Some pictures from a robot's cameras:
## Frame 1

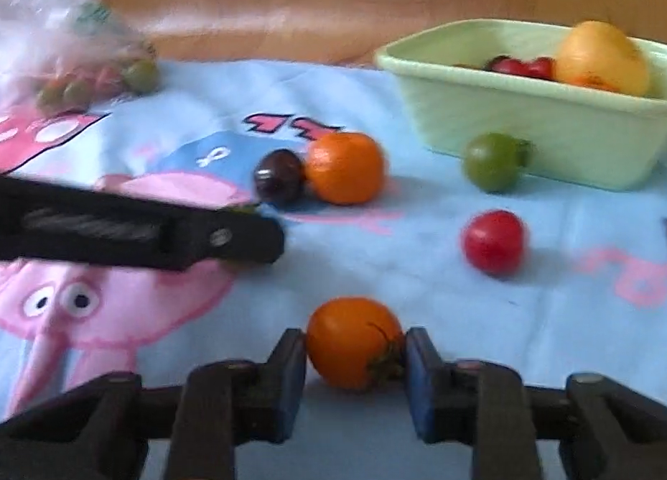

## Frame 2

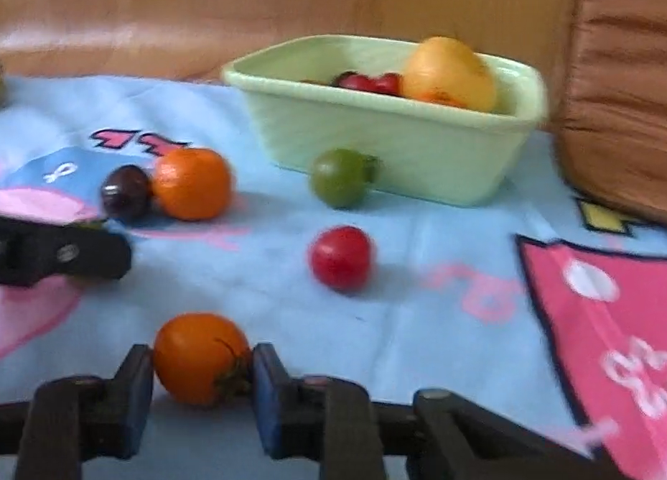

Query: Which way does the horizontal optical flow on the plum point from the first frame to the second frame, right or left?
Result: left
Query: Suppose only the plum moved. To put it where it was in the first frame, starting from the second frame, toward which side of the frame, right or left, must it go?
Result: right
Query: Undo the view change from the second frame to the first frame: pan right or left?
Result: right
